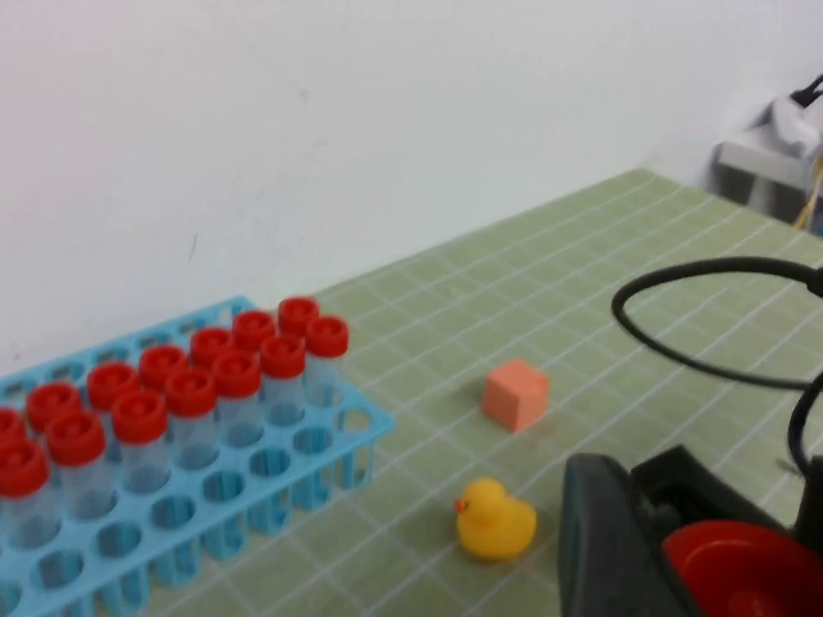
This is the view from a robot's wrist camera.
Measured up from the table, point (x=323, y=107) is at 18.8 centimeters.
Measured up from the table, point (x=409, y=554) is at 0.0 centimeters.
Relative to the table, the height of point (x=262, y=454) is 4.4 centimeters.
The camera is 39.2 centimeters above the table.
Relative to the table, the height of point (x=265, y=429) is 4.9 centimeters.
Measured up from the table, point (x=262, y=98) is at 20.6 centimeters.
